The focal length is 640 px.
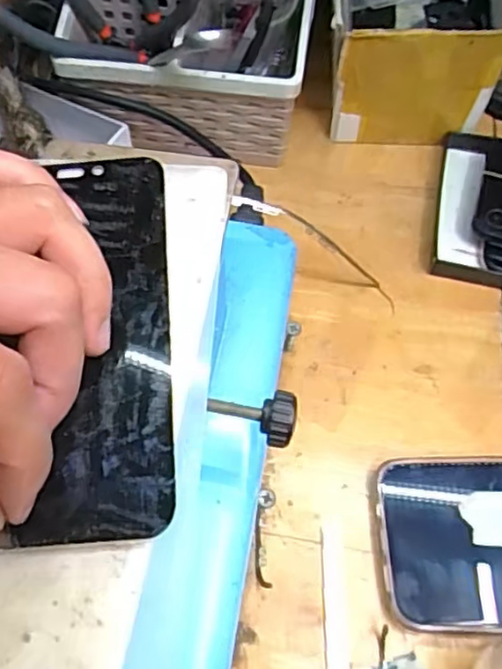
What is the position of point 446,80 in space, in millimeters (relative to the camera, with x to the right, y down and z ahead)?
(112, -147, 366)

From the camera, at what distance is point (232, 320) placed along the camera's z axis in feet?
0.909

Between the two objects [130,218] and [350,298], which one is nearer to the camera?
[130,218]

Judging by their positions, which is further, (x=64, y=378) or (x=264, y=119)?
(x=264, y=119)

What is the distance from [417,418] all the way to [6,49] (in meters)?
0.358

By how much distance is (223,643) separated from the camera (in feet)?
0.745

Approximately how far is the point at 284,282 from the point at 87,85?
18.6cm

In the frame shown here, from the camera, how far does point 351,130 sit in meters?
0.411

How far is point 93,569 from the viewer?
0.600ft

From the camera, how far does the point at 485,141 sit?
1.331 ft

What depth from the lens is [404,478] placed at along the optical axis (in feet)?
1.047

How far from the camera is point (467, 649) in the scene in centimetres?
29.9

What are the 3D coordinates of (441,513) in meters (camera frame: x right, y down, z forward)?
(0.087, 0.081, 0.312)

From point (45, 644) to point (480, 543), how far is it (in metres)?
0.204

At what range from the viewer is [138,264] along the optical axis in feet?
0.738

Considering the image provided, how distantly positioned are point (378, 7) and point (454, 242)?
16.0cm

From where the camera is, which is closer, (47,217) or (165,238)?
(47,217)

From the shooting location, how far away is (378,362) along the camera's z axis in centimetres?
35.8

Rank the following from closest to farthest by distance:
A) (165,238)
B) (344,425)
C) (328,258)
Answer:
(165,238) < (344,425) < (328,258)

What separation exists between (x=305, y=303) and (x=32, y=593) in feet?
0.764

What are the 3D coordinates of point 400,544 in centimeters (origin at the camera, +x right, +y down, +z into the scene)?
(6.7, 9.5, 30.9)

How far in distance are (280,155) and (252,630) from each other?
26.9cm

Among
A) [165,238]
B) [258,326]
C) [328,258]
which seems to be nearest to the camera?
[165,238]
